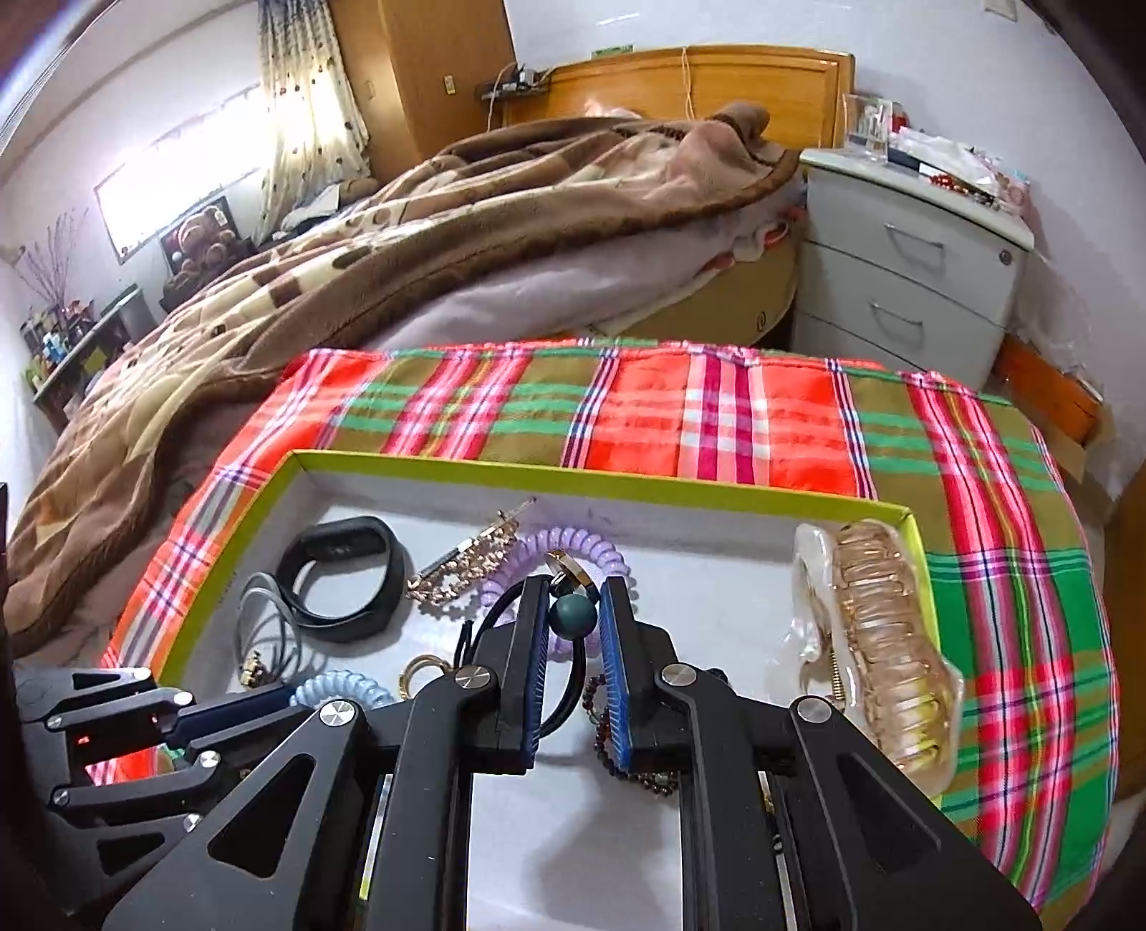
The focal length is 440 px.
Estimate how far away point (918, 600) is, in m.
0.088
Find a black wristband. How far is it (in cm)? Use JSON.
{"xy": [352, 538], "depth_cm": 17.2}
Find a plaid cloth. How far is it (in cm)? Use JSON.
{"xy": [925, 444], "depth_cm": 17.1}
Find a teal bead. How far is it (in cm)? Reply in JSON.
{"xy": [571, 615], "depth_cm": 11.4}
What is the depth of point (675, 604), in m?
0.147
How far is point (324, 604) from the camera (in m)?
0.167
